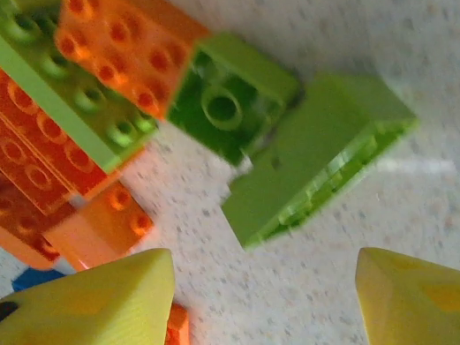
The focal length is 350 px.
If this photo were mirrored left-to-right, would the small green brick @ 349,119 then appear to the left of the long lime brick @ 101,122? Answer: yes
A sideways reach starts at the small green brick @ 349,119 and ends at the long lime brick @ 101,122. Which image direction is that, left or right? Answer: left
